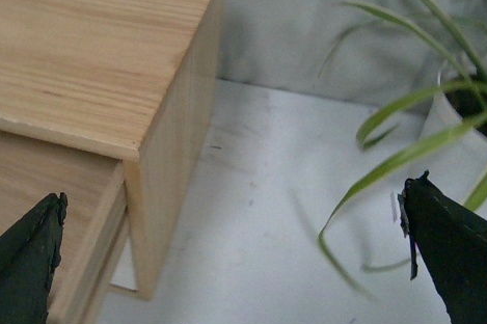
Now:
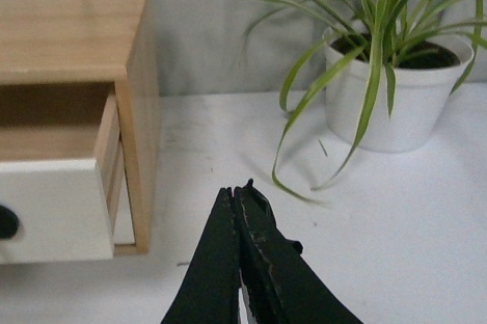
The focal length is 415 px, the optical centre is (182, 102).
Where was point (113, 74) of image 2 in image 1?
[121, 153]
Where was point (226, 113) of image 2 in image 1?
[290, 124]
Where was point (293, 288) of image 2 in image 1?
on the gripper
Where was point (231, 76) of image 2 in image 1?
[307, 78]
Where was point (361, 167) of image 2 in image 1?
hidden
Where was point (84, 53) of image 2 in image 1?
[98, 101]
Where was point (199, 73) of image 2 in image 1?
[271, 67]
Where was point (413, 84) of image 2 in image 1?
out of view
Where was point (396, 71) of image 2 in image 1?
out of view
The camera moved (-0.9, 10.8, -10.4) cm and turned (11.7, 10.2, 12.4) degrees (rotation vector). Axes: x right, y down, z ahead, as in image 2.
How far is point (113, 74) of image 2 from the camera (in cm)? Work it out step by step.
In image 1: (121, 153)
Lens distortion: small
Corrected for the turn = (121, 153) rotated by (-11.7, -10.2, -12.4) degrees = (61, 268)
Shift in y = 268 - 74 = 194 px
Pixels from centre = 268 - 102 = 166 px
Depth = (focal length * move down - pixels from centre * move ahead) / shift = (415 * 10.8 - 166 * (-10.4)) / 194 = (4482 - (-1726.4)) / 194 = 6208.4 / 194 = 32.0 cm
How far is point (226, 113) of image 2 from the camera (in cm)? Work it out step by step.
In image 1: (290, 124)
Lens distortion: small
Corrected for the turn = (290, 124) rotated by (-11.7, -10.2, -12.4) degrees = (227, 193)
Shift in y = 193 - 113 = 80 px
Pixels from centre = 193 - 102 = 91 px
Depth = (focal length * move down - pixels from centre * move ahead) / shift = (415 * 10.8 - 91 * (-10.4)) / 80 = (4482 - (-946.4)) / 80 = 5428.4 / 80 = 67.9 cm
